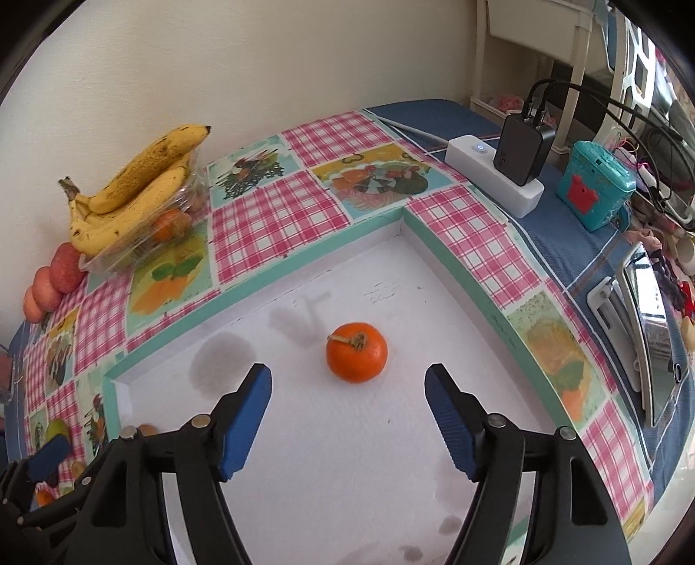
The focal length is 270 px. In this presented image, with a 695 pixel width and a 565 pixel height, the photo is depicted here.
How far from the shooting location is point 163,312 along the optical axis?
201mm

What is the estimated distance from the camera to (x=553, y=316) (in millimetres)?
168

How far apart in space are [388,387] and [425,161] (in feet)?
0.811

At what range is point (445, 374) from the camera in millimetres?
97

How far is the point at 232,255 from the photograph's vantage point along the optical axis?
0.220m

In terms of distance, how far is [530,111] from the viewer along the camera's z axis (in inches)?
5.83

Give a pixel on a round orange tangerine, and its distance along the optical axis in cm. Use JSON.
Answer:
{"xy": [356, 352], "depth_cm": 14.1}

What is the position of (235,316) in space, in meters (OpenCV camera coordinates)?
(-0.083, 0.013, 0.188)

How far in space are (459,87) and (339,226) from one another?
452mm

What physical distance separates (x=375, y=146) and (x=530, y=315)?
0.849ft

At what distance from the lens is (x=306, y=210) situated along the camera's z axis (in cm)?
23.4

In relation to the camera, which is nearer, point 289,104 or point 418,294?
point 418,294

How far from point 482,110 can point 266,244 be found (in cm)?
47.7

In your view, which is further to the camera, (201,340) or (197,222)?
(197,222)

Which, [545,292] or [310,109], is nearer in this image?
[545,292]

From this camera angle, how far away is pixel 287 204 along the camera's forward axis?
0.802ft

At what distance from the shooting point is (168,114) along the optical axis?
9.45 inches

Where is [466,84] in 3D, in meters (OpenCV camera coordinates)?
(0.242, -0.432, 0.367)
